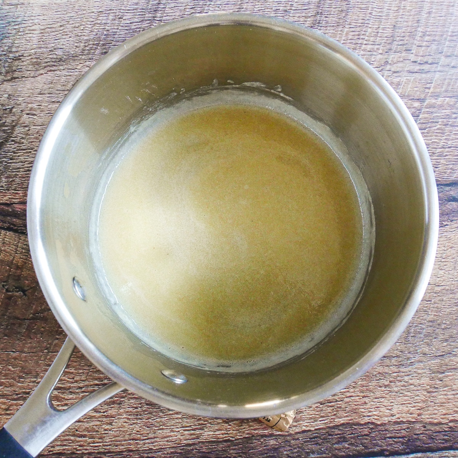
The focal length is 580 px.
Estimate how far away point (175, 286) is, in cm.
32.4
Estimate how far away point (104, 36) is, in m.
0.321
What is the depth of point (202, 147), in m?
0.340
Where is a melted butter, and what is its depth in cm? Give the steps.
Position in the image: (231, 237)
Edges: (138, 137), (323, 336)
Apparent span = √((323 - 138)² + (336 - 137)²) = 272 px
Real span ≈ 15.3 cm
Depth = focal length · real span / apparent span = 580 · 15.3 / 272 = 32.6 cm
